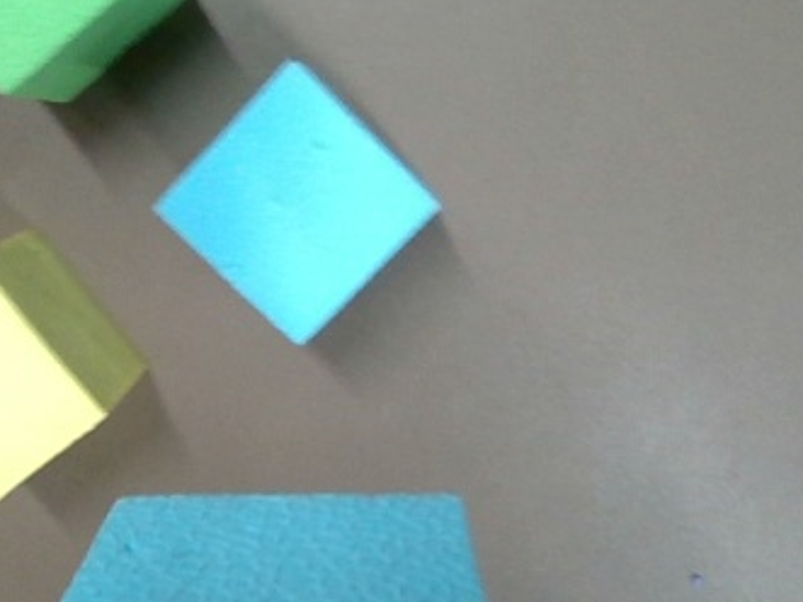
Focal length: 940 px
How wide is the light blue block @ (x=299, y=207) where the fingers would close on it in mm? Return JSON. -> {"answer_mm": 59}
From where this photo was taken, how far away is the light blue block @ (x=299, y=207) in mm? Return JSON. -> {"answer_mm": 272}
